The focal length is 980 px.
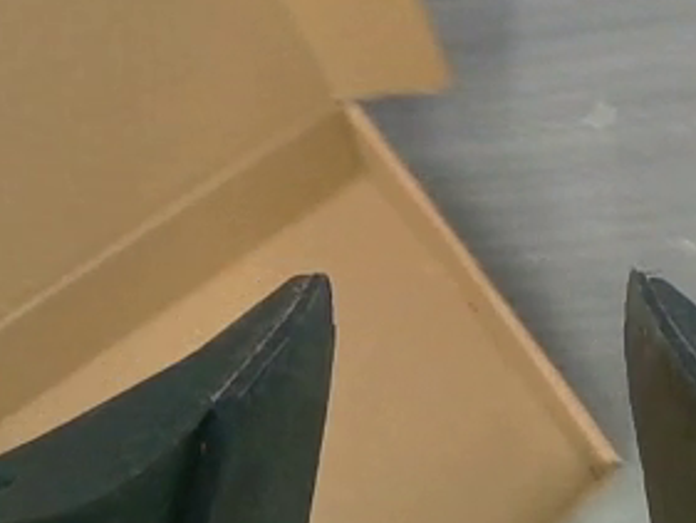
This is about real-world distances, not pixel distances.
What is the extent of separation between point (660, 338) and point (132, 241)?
1.097ft

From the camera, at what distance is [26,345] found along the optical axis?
0.448 metres

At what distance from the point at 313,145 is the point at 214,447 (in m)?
0.339

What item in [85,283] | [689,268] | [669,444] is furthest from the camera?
[85,283]

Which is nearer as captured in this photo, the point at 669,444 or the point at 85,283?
the point at 669,444

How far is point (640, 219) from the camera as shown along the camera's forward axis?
1.329 feet

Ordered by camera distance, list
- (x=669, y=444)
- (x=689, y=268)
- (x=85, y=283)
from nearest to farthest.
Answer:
(x=669, y=444), (x=689, y=268), (x=85, y=283)

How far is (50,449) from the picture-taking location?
0.090 meters

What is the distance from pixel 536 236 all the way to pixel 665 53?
0.101m

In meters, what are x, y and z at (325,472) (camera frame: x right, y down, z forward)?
(-0.008, 0.089, 0.430)

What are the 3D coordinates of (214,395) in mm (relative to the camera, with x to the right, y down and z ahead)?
(-13, 13, 101)

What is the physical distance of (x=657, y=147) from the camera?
0.409 m

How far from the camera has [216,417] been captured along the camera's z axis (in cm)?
9.5

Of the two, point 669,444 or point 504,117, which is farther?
point 504,117

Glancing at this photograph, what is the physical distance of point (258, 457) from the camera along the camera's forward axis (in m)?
0.108

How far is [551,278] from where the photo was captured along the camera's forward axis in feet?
1.358

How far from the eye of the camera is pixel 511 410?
40.8cm

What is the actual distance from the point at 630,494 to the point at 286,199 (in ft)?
0.640

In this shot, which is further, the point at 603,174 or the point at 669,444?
the point at 603,174

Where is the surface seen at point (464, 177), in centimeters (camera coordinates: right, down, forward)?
(5.3, -3.8, 43.8)

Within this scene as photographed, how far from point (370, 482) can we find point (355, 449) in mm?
15

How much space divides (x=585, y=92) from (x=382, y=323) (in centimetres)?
13.8

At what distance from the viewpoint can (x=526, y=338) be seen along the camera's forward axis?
0.383 metres
